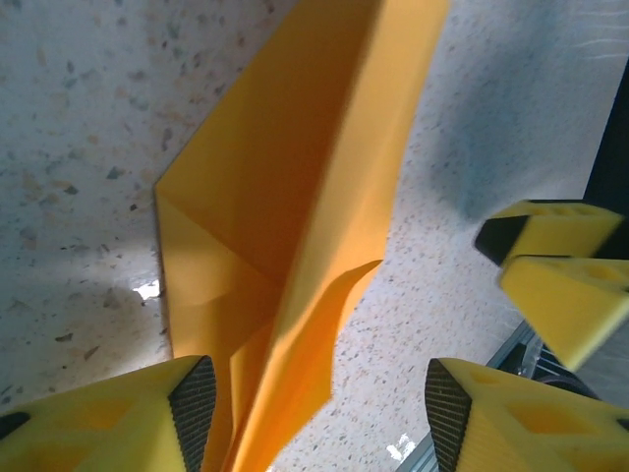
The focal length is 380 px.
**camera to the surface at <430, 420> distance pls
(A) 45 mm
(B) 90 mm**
(B)

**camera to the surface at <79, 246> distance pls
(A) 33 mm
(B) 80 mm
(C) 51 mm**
(B)

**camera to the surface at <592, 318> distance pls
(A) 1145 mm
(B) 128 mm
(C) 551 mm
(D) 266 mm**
(B)

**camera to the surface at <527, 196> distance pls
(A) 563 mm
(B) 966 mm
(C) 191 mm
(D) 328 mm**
(D)

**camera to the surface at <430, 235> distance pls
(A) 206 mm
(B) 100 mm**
(A)

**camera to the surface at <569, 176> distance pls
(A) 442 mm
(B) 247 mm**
(A)

